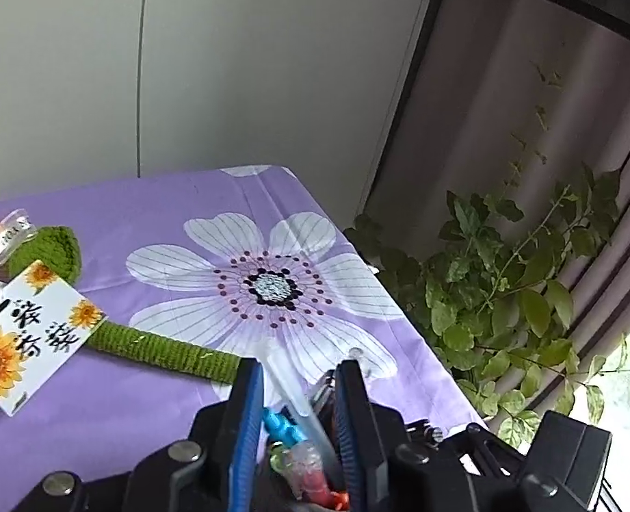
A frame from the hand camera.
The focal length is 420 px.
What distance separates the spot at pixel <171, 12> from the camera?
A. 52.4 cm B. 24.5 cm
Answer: A
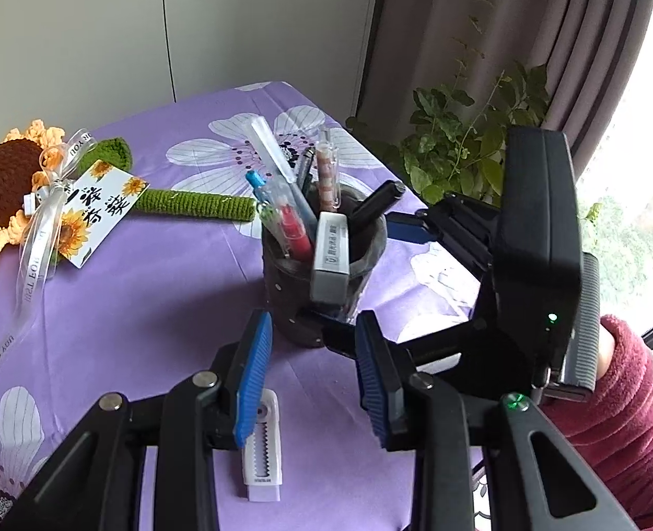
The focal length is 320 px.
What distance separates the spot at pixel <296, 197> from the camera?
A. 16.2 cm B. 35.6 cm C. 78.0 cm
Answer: A
